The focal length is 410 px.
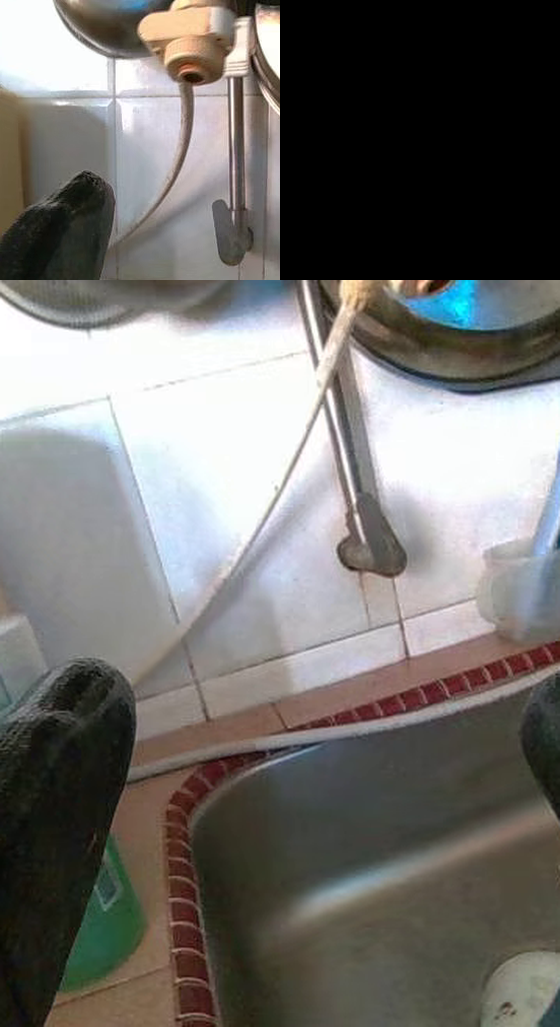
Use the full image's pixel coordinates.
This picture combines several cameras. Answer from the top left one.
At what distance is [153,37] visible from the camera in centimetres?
27.6

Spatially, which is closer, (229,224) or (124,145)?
(229,224)

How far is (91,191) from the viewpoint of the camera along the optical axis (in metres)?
0.090

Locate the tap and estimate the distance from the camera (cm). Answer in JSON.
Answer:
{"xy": [231, 178], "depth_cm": 42.9}

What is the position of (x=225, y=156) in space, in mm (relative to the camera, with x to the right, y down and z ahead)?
(97, 19, 458)

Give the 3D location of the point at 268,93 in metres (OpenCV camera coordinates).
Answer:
(0.136, -0.050, 0.426)

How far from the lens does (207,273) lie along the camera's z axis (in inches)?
18.67

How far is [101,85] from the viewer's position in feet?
1.724

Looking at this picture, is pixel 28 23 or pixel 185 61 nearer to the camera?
pixel 185 61

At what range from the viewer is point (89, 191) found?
3.51 inches

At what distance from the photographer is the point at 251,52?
0.255 meters

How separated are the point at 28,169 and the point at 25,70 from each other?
4.99 inches

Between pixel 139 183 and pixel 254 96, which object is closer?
pixel 254 96

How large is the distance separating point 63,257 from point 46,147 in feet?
1.634

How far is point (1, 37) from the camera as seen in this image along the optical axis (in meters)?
0.582

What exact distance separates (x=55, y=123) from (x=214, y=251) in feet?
0.847

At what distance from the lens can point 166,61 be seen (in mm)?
275

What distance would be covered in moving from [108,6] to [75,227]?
33.7cm
